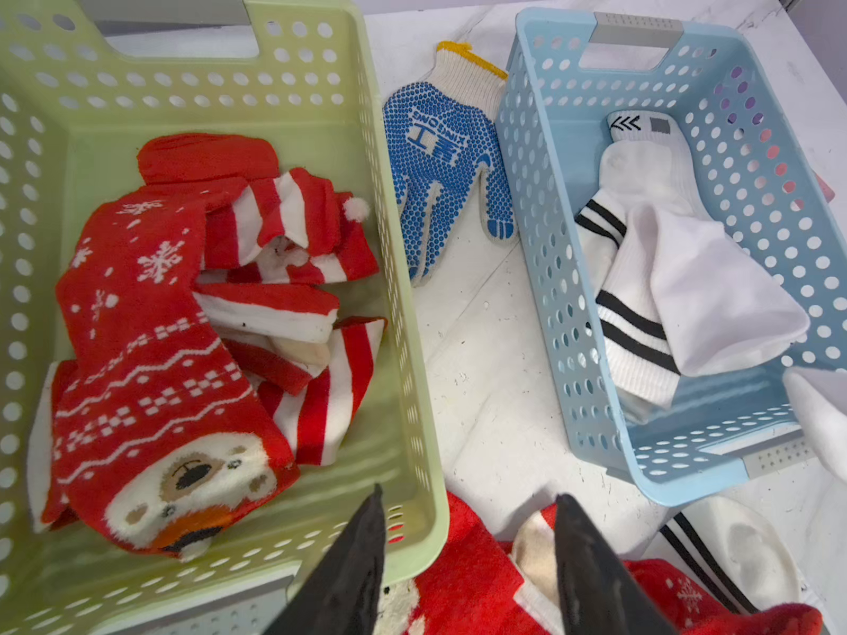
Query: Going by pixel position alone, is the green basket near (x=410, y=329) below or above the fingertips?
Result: above
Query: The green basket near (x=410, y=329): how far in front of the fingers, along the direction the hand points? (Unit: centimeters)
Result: 8.6 centimeters
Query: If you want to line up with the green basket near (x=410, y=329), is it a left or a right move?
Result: left
